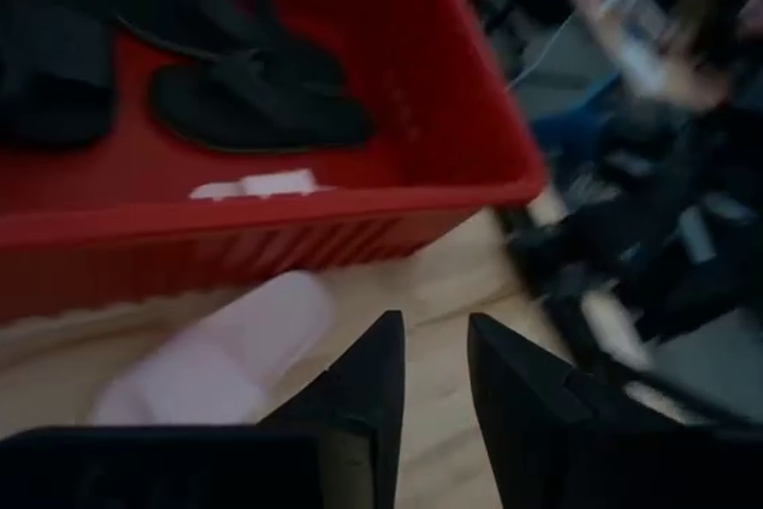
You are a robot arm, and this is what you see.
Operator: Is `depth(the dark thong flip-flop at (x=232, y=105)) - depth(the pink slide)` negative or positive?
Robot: Positive
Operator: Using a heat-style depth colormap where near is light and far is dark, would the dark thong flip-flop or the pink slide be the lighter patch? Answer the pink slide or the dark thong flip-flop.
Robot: The pink slide
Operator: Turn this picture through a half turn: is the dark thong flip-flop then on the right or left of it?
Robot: Right
